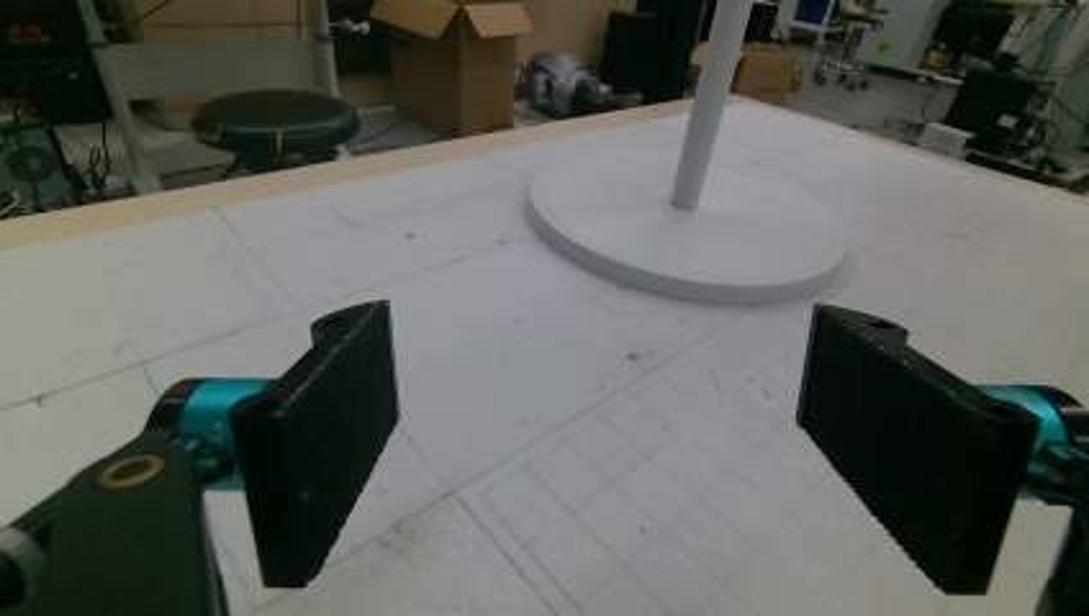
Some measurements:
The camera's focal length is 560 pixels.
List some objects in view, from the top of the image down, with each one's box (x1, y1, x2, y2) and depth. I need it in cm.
cardboard box: [370, 0, 532, 136]; 219.6 cm
office chair: [74, 0, 354, 193]; 104.6 cm
black computer tower: [601, 10, 655, 92]; 288.7 cm
cardboard box: [691, 44, 799, 105]; 278.8 cm
black computer tower: [945, 69, 1040, 157]; 267.6 cm
black round stool: [190, 90, 360, 180]; 105.0 cm
black computer tower: [0, 116, 74, 213]; 127.5 cm
white round base stand: [529, 149, 848, 303]; 34.4 cm

